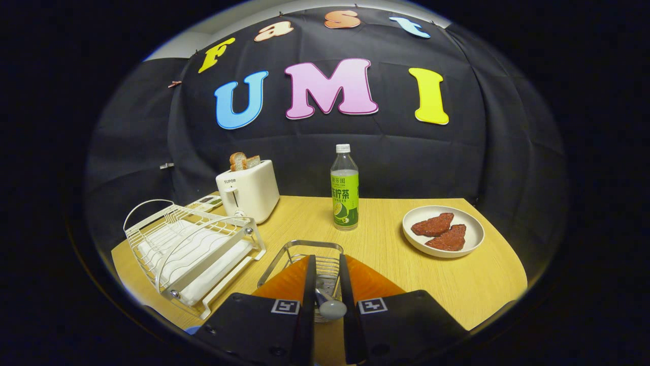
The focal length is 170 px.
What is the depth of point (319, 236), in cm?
35.5
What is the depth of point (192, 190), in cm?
78.6
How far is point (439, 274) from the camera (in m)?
0.197
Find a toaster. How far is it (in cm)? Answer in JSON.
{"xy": [249, 192], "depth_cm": 36.8}
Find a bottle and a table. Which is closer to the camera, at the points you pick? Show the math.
Bottle: at (344, 187), depth ≈ 33.1 cm
Table: at (433, 279), depth ≈ 18.9 cm
Compare the depths: 18.9 < 33.1
Answer: table
